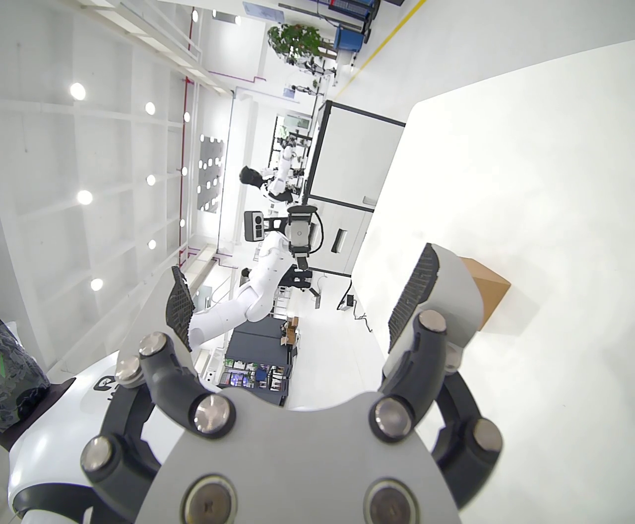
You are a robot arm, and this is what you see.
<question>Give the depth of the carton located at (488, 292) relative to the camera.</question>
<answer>0.298m</answer>
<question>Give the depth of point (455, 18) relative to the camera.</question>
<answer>1.567m</answer>
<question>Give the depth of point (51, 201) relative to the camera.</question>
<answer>3.021m</answer>
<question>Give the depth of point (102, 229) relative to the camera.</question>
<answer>3.883m</answer>
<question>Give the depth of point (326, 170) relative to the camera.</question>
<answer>1.021m</answer>
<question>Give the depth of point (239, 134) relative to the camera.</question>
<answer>6.293m</answer>
